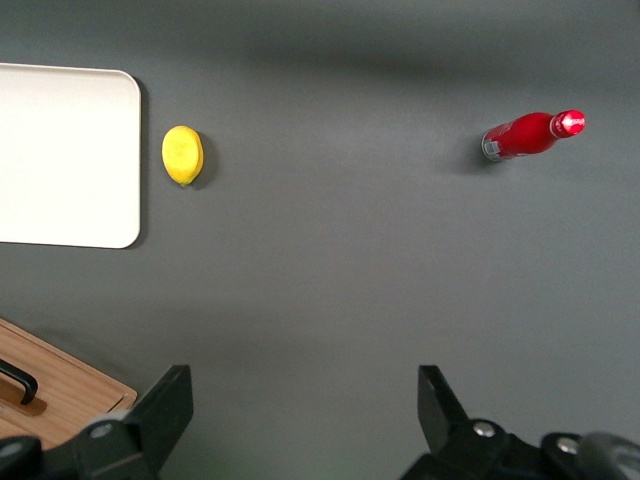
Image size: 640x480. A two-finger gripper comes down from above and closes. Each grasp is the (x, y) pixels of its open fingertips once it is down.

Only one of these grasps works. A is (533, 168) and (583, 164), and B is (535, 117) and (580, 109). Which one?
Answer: B

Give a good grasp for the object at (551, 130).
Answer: [[553, 157], [554, 96]]

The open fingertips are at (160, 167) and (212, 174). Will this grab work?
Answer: Yes

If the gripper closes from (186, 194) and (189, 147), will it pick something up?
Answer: No

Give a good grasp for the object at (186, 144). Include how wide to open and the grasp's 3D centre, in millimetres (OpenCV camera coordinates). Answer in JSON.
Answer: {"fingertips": [[159, 155], [214, 143]], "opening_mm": 87, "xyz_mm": [-212, -140, 589]}

